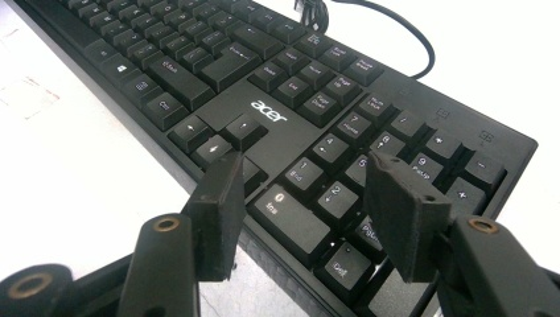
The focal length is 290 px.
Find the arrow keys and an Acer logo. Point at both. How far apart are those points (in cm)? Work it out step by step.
Arrow keys: at (213, 148), depth ~ 13.9 cm
Acer logo: at (268, 111), depth ~ 15.6 cm
Gap in the image plane ~ 3.3 cm
Depth gap = 15.6 - 13.9 = 1.7 cm
Distance = sqrt(gap in the image plane**2 + depth gap**2) = sqrt(3.3**2 + 1.7**2) = 3.7 cm
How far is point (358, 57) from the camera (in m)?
0.174
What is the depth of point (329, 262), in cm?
10.8
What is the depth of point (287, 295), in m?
0.119
